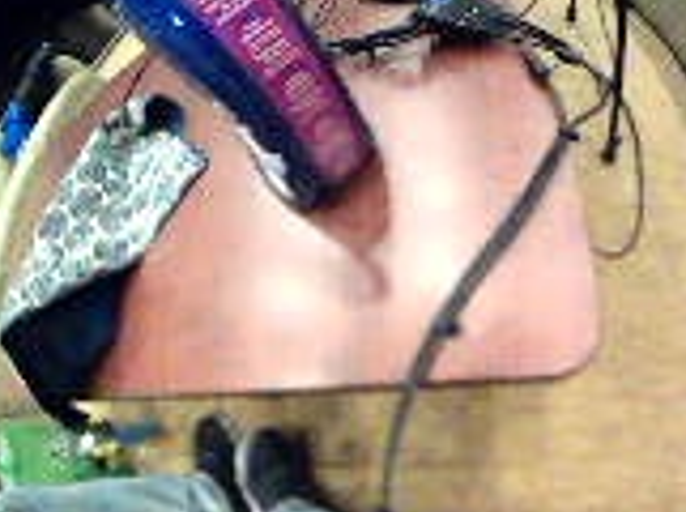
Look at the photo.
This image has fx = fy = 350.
How far does the camera sit from point (632,177) in cm?
=> The picture puts point (632,177) at a depth of 51.9 centimetres.
which is nearer, point (274,420) or point (504,322)
=> Between point (504,322) and point (274,420), the nearer to the camera turns out to be point (504,322).
What is the true 3D distance from point (504,155) to point (181,428) in cm?
=> The distance from point (504,155) to point (181,428) is 78.3 centimetres.
